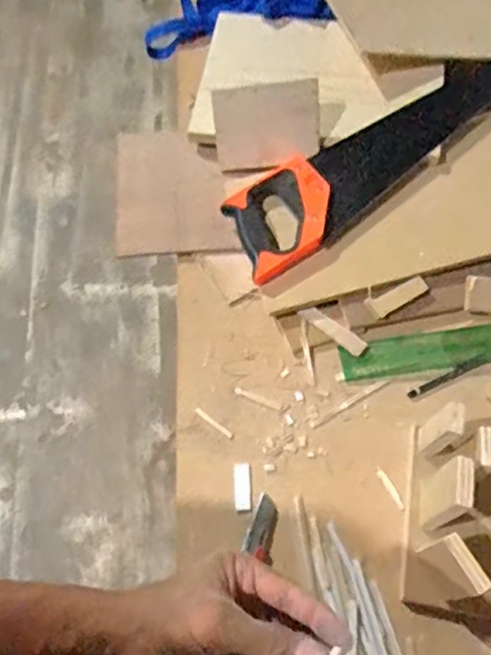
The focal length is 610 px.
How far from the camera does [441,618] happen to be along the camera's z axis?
0.586 meters

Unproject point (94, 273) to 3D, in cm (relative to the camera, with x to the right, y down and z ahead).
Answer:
(-40.4, -14.4, 162.2)

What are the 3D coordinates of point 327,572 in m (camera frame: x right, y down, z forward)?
(0.081, 0.243, 0.600)

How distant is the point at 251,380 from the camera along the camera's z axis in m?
0.690

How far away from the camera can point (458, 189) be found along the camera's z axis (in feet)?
2.558

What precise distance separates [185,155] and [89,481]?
0.906 metres

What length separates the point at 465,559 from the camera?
0.536m

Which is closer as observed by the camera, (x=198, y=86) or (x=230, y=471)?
(x=230, y=471)

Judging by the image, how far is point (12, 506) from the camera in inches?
54.31

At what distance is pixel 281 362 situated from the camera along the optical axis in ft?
2.289

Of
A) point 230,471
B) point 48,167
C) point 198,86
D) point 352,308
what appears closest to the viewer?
point 230,471

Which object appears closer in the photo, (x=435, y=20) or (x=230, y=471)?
(x=230, y=471)

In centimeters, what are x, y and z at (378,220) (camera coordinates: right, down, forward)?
(15.9, -12.8, 75.2)

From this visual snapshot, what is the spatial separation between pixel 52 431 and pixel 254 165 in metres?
0.932

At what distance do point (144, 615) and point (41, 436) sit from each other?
119.0 cm

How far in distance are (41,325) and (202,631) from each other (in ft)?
4.469

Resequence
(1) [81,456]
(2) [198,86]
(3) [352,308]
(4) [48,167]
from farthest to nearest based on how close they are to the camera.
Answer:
(4) [48,167] → (1) [81,456] → (2) [198,86] → (3) [352,308]

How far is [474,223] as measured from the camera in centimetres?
77.8

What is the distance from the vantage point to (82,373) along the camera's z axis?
1.517m

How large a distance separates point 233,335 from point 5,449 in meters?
0.940

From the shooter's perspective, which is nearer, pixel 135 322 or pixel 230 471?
pixel 230 471

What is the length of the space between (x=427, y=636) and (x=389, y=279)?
1.251 ft

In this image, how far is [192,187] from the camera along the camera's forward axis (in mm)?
770
